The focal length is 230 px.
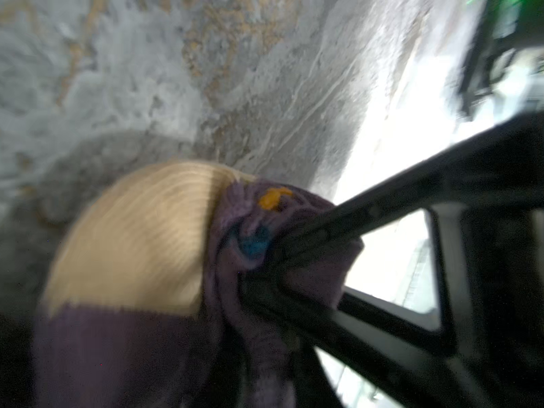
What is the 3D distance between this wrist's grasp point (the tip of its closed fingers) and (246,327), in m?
0.023

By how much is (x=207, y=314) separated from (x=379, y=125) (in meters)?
0.140

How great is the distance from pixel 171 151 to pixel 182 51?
0.089 ft

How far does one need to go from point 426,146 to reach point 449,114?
0.057m

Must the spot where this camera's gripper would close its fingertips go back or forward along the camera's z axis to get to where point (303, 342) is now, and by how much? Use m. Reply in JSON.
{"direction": "back", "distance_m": 0.021}

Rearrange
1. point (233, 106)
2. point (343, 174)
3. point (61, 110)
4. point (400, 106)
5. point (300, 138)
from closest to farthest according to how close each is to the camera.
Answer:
point (61, 110) < point (233, 106) < point (300, 138) < point (343, 174) < point (400, 106)

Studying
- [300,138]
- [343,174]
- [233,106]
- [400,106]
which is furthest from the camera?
[400,106]

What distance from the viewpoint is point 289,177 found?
0.105m

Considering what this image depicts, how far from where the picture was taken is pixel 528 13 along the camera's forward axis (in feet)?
0.664

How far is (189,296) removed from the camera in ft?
0.249

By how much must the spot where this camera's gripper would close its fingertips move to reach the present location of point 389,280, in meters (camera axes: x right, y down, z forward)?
(0.118, 0.024, 0.136)

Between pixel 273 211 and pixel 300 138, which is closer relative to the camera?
pixel 273 211

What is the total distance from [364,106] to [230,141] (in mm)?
90

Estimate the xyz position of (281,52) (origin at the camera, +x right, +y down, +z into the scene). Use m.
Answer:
(0.003, -0.054, 0.085)

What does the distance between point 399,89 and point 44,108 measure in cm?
17.9

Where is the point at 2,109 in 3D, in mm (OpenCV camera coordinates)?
(-56, -18, 46)

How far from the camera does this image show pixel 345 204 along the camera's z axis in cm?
6.3

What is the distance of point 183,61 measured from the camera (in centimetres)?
6.5

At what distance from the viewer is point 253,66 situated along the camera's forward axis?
0.260ft

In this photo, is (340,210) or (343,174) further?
(343,174)

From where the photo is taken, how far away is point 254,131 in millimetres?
86

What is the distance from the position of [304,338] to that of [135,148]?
0.070 m

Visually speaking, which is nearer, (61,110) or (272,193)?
(61,110)

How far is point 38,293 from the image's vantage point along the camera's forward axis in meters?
0.058

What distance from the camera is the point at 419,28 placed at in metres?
0.148

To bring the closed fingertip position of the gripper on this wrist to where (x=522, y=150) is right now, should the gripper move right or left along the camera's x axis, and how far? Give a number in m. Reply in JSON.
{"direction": "right", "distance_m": 0.048}

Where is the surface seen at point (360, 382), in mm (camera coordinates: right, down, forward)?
(86, 161, 231)
